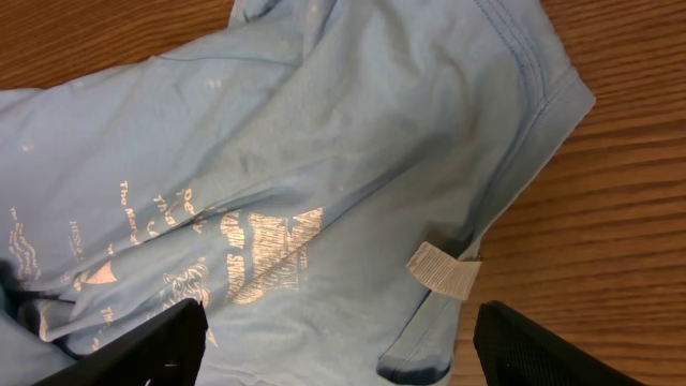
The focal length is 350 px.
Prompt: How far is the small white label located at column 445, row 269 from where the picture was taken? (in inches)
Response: About 8.5 inches.

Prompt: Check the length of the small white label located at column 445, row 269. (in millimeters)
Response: About 42 millimeters.

